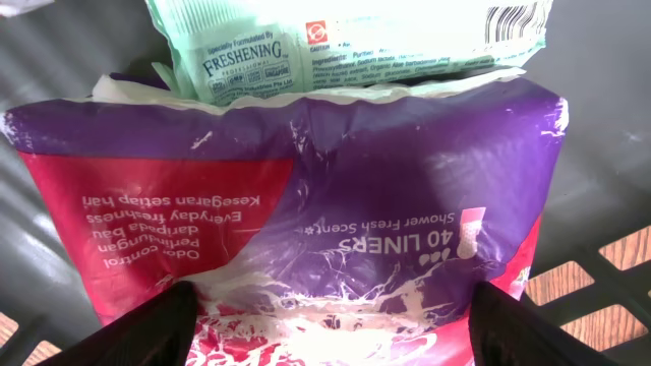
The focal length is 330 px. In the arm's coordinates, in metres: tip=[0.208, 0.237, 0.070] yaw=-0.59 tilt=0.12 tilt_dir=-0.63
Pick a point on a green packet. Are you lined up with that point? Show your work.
Green packet: at (260, 49)
Going straight down, the gripper lands at: (323, 300)
Error right in the picture: about -0.014 m
Error up in the picture: about 0.065 m
Picture right, in the arm's axes = (cos(yaw), sin(yaw)) = (cos(-0.59), sin(-0.59)) = (0.831, -0.556)
Picture up, in the arm's axes = (-sin(yaw), cos(yaw)) = (0.556, 0.831)
Move = error right * picture right + error up * picture up = -0.014 * (0.831, -0.556) + 0.065 * (0.556, 0.831) = (0.025, 0.062) m
New position = tip + move = (0.208, 0.237) + (0.025, 0.062) = (0.233, 0.299) m
Length of the move = sqrt(0.025^2 + 0.062^2) = 0.067 m
Lined up (within 0.02 m)? 0.067 >= 0.02, so no
